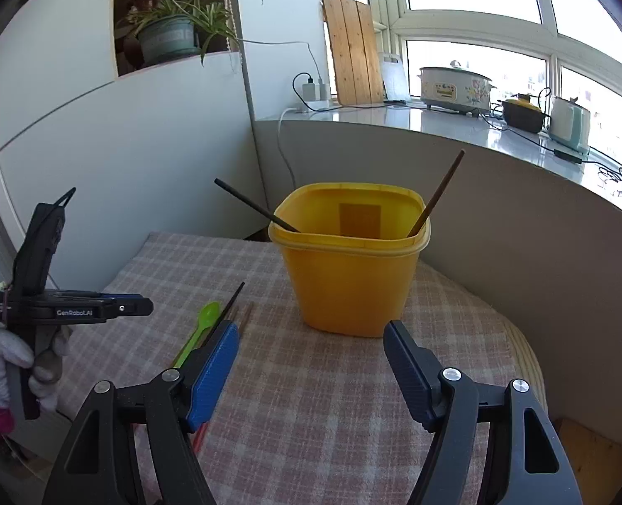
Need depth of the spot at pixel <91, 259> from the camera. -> 16.2 inches
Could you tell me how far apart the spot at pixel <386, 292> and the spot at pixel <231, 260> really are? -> 11.1 inches
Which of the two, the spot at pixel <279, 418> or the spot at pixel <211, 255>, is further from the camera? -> the spot at pixel <211, 255>
